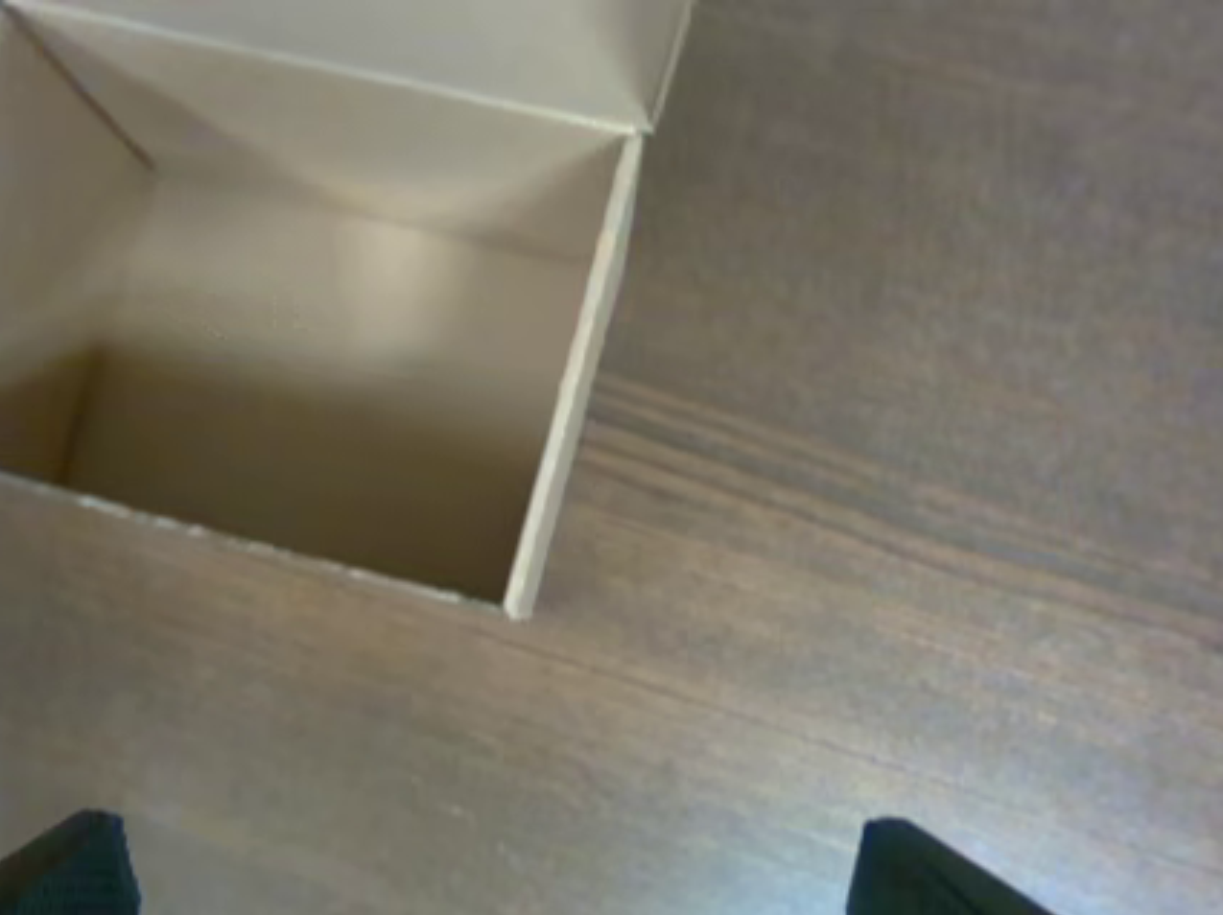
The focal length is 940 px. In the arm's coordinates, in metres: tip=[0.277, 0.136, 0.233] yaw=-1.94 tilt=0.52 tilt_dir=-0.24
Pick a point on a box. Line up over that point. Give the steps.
Box: pixel (246, 329)
Where the gripper would land: (548, 671)
Error right in the image ≈ -0.115 m
Error up in the image ≈ 0.129 m
Image right, in the arm's axes = (cos(yaw), sin(yaw)) = (cos(-1.94), sin(-1.94)) = (-0.361, -0.933)
Image up, in the arm's axes = (-sin(yaw), cos(yaw)) = (0.933, -0.361)
Move = error right * image right + error up * image up = -0.115 * (-0.361, -0.933) + 0.129 * (0.933, -0.361) = (0.162, 0.061) m
New position = tip + move = (0.277, 0.136) + (0.162, 0.061) = (0.439, 0.197) m
Length of the move = sqrt(0.162^2 + 0.061^2) = 0.173 m
Lined up before moving (within 0.02 m)? 0.173 >= 0.02, so no
